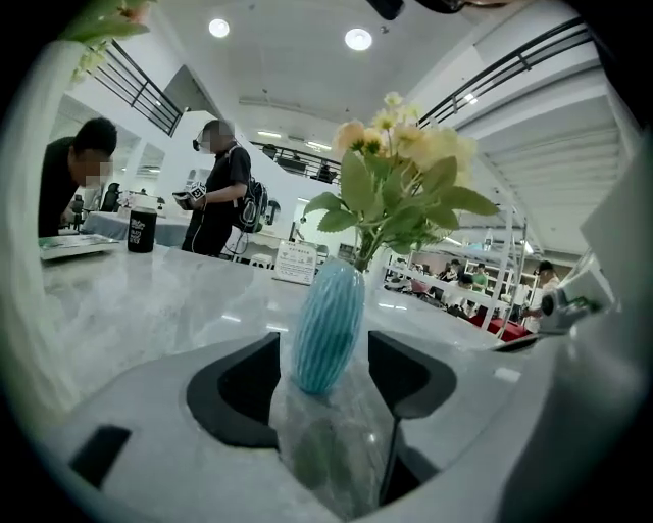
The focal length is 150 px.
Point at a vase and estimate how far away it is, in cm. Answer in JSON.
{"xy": [330, 326], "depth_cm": 10.5}
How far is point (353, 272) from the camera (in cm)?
11.3
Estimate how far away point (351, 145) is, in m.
0.149
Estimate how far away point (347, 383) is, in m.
0.137
